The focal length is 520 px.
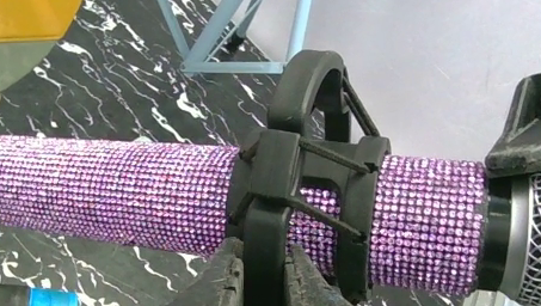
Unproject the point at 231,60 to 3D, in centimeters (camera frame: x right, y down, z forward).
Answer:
(-5.6, -13.1, 74.8)

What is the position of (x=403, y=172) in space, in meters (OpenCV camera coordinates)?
(0.037, 0.006, 0.144)

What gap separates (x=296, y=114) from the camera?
0.13 m

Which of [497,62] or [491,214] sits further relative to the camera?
[497,62]

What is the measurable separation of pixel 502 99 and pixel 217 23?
410 mm

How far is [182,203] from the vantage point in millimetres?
158

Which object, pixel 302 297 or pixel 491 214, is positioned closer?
pixel 302 297

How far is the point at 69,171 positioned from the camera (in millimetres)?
170

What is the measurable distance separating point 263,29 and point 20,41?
519 millimetres

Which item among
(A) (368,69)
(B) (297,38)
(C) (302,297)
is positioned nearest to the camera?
(C) (302,297)

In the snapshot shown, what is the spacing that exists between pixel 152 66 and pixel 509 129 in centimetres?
51.5

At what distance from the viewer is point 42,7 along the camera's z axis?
0.37 meters

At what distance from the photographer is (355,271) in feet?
0.45

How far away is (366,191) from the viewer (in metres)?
0.14

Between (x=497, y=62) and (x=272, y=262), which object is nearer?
(x=272, y=262)

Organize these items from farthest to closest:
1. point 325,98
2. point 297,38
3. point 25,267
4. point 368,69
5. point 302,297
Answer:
point 368,69
point 297,38
point 25,267
point 325,98
point 302,297

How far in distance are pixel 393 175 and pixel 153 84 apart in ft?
1.62

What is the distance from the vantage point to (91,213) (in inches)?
6.57

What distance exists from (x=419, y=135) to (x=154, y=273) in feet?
1.64

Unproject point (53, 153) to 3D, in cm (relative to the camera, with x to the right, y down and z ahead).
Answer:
(-7.4, 0.0, 17.6)

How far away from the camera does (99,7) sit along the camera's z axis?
63.8cm

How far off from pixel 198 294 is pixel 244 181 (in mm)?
56

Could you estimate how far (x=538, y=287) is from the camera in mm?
128
